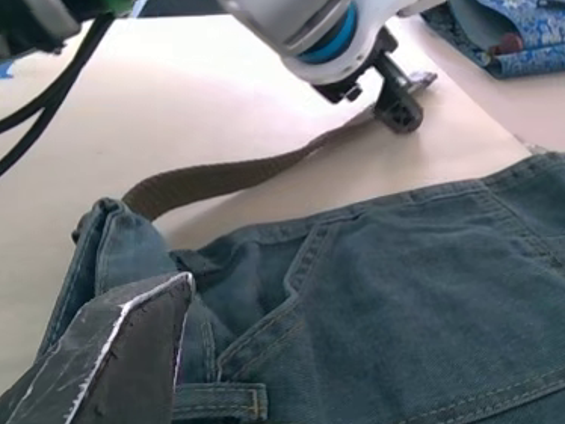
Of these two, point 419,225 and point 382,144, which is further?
point 382,144

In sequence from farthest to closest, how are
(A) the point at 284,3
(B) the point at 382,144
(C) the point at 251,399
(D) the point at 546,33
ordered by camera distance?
(D) the point at 546,33 → (B) the point at 382,144 → (A) the point at 284,3 → (C) the point at 251,399

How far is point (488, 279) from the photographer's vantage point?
30.8cm

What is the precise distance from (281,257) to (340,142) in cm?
14.9

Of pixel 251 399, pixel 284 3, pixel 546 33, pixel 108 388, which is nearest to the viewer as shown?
pixel 108 388

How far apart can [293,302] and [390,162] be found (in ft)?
0.561

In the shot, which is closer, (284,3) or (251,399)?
(251,399)

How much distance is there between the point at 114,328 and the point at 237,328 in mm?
198

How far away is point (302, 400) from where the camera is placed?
0.239m

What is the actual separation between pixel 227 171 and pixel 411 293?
149 mm

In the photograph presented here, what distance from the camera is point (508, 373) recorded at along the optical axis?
10.04 inches

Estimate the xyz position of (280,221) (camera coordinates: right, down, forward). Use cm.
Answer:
(-0.1, 0.6, 37.0)

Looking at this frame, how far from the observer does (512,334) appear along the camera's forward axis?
0.899 feet

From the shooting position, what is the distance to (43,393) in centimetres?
6.6

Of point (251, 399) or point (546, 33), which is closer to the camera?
point (251, 399)

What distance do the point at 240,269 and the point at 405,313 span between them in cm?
8.7

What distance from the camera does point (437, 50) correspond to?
2.001 feet

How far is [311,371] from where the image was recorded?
25.1 centimetres

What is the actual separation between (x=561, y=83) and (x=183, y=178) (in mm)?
377

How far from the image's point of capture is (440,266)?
32.0cm

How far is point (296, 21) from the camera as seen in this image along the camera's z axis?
315 mm

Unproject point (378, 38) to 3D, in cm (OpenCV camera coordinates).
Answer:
(6.4, -11.5, 39.4)

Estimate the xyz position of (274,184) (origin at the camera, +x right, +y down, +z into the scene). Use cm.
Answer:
(-0.5, -1.8, 40.4)
